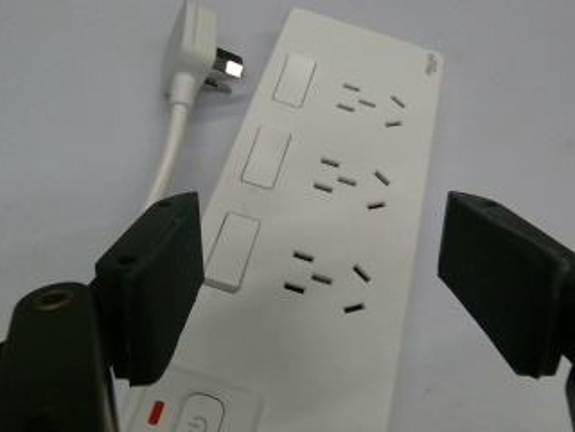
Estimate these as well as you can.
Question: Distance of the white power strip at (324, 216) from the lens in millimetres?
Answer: It's about 157 millimeters away.

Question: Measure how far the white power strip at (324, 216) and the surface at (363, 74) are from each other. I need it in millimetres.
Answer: 79 millimeters or so.

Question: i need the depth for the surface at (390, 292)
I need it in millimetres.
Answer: Depth: 148 millimeters.

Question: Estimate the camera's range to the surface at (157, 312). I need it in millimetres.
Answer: Its depth is about 75 millimeters.

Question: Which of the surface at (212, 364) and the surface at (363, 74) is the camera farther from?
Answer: Probably the surface at (363, 74).

